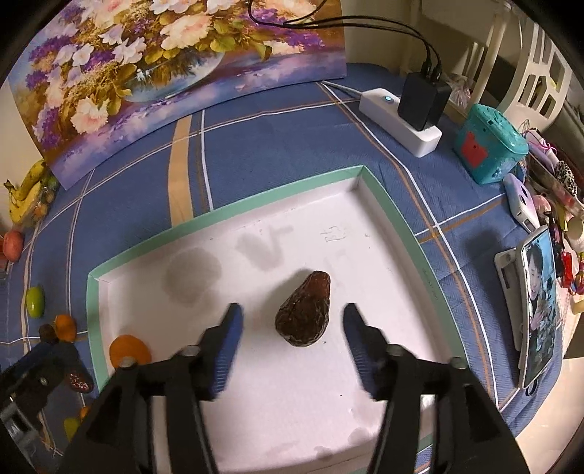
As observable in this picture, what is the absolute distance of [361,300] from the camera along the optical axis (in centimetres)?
16.3

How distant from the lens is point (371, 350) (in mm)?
73

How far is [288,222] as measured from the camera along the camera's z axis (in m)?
0.192

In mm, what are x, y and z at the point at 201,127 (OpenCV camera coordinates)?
(-124, -170, 260)

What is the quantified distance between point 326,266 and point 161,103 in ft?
1.118

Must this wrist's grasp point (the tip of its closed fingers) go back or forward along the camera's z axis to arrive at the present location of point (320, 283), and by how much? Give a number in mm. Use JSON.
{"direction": "forward", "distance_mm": 21}

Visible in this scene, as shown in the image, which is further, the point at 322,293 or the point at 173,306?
the point at 173,306

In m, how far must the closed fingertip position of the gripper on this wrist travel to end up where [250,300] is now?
0.051

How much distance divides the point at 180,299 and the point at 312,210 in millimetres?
139

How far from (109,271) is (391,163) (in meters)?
0.314

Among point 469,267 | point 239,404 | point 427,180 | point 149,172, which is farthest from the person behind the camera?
point 149,172

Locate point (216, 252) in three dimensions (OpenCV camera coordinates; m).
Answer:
(-0.064, 0.002, 0.187)

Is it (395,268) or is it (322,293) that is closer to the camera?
(322,293)

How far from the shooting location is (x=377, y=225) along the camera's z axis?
185mm

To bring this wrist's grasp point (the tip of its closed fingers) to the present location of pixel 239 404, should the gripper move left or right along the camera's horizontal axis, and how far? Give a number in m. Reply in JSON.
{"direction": "left", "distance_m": 0.040}

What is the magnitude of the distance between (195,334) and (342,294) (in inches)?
4.79

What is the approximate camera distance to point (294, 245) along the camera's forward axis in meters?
0.184

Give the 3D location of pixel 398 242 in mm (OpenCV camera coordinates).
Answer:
(88, -7, 168)

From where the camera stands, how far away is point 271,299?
16.9 cm

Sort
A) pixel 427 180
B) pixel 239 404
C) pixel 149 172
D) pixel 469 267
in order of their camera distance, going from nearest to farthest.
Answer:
pixel 239 404
pixel 469 267
pixel 427 180
pixel 149 172

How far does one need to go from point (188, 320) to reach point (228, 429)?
9.7 cm

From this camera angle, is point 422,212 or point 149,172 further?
point 149,172

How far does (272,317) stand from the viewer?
0.536ft

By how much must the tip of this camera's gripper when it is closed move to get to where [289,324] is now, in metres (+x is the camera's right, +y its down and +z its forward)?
(-0.002, 0.010, 0.005)

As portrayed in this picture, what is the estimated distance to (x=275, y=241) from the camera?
0.614ft

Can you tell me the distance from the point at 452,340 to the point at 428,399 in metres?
0.054

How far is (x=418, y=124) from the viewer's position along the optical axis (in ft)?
0.639
